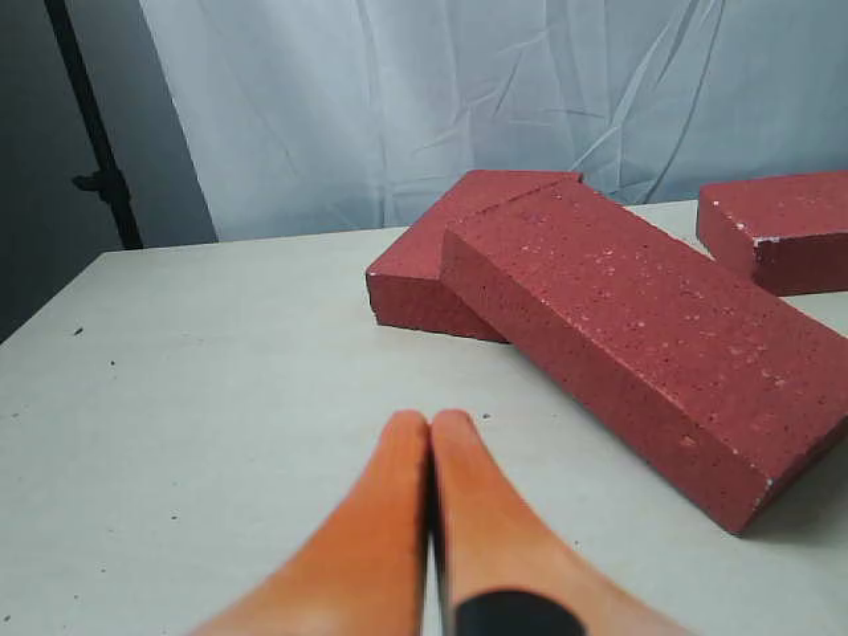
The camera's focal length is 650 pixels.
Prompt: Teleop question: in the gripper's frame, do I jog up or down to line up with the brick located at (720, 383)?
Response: Down.

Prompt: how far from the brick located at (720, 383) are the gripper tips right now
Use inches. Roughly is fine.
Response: 10 in.

